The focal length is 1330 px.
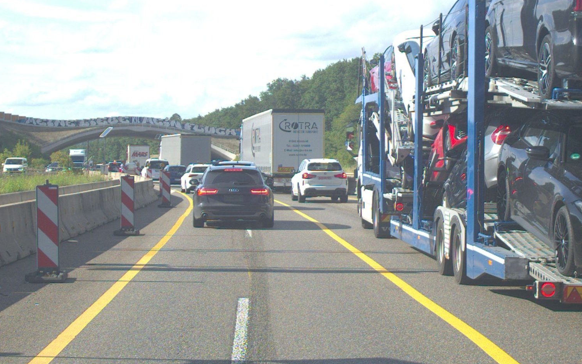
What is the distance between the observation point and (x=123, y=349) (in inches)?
421

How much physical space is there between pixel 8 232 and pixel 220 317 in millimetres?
4513

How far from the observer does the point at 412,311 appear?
13.5m

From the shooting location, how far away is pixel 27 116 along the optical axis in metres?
16.6

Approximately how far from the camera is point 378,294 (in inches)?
599

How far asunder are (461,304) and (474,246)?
204 centimetres

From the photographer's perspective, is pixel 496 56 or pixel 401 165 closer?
pixel 496 56

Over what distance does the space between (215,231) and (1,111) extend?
39.6 feet

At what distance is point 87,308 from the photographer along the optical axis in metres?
13.6

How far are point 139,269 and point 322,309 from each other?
17.5 feet

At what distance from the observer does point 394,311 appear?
44.4 feet

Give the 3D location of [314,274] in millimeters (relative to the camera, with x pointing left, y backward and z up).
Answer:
(-315, -17742, -1228)

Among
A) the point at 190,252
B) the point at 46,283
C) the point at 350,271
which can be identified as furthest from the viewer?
the point at 190,252

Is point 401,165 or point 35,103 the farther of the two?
point 401,165

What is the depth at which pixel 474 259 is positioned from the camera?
53.4ft

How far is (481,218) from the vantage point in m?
16.0

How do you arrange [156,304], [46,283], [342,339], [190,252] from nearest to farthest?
[342,339] < [156,304] < [46,283] < [190,252]

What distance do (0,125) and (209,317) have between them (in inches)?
198

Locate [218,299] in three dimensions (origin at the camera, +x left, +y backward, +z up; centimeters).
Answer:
(80, -1466, -128)

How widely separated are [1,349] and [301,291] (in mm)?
5385

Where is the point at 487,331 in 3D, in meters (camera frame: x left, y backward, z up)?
(-1.76, -11.98, -1.33)

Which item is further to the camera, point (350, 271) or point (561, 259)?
point (350, 271)

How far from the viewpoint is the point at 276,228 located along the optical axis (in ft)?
97.8
